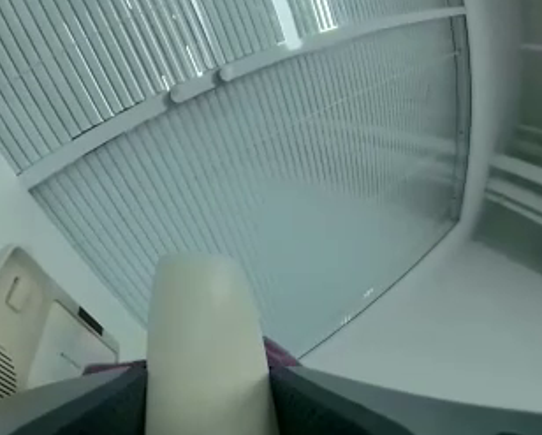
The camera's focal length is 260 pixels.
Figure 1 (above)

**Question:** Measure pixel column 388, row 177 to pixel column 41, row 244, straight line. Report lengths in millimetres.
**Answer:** 1015 mm

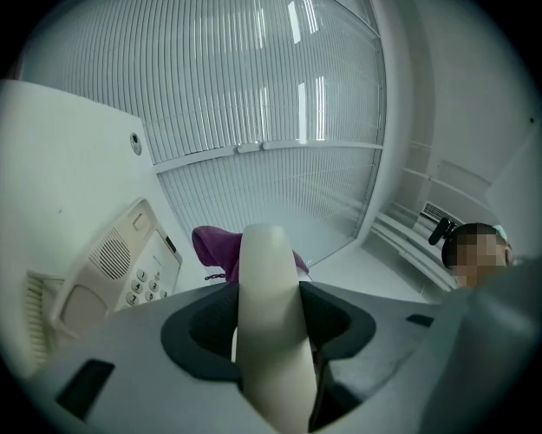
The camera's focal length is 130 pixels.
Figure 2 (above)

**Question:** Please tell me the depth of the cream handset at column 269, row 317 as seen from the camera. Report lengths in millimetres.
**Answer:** 74 mm

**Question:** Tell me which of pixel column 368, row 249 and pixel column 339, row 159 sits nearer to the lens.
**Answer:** pixel column 339, row 159

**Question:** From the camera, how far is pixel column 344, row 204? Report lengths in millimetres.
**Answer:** 1019 mm

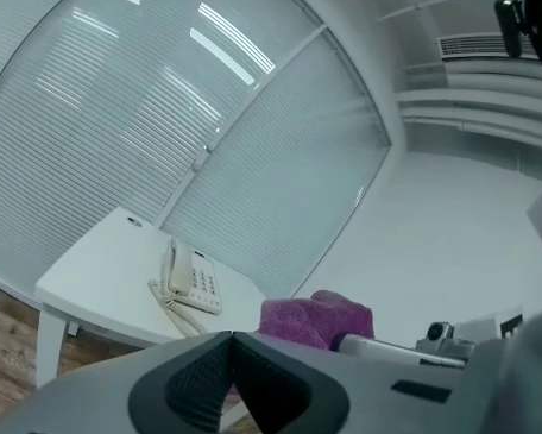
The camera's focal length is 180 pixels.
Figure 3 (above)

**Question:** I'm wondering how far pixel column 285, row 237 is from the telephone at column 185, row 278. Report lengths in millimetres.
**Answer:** 815 mm

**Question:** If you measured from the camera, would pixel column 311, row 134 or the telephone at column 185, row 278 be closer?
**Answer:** the telephone at column 185, row 278

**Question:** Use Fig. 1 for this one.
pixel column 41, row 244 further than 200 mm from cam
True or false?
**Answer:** true

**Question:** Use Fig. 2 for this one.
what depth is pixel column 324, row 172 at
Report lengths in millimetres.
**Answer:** 762 mm

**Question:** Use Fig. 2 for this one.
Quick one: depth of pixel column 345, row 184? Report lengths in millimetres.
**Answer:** 913 mm

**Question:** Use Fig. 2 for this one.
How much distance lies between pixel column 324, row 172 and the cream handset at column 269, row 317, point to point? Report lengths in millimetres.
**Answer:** 842 mm

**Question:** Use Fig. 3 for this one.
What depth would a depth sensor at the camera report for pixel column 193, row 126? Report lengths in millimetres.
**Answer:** 706 mm

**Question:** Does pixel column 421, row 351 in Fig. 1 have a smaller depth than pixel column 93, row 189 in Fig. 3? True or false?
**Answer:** false

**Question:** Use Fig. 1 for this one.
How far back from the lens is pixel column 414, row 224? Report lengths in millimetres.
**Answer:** 1182 mm

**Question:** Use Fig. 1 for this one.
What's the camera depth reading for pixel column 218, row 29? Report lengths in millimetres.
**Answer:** 470 mm

